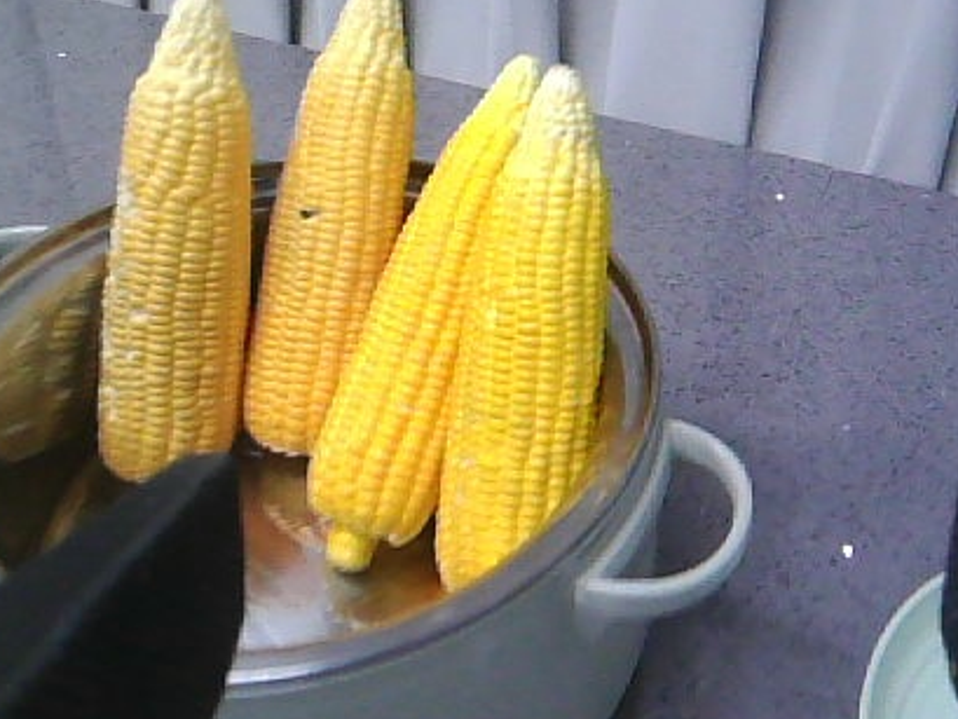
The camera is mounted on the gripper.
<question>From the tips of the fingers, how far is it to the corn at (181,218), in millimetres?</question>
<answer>approximately 312 millimetres</answer>
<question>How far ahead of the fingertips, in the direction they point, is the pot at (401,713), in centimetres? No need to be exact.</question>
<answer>approximately 14 centimetres</answer>
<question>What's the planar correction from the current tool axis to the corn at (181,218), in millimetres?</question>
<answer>left 140 millimetres, down 60 millimetres</answer>
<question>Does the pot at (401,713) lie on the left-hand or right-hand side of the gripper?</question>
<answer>left</answer>
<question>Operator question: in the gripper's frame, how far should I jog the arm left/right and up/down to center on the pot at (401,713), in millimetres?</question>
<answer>left 51 millimetres, down 149 millimetres</answer>
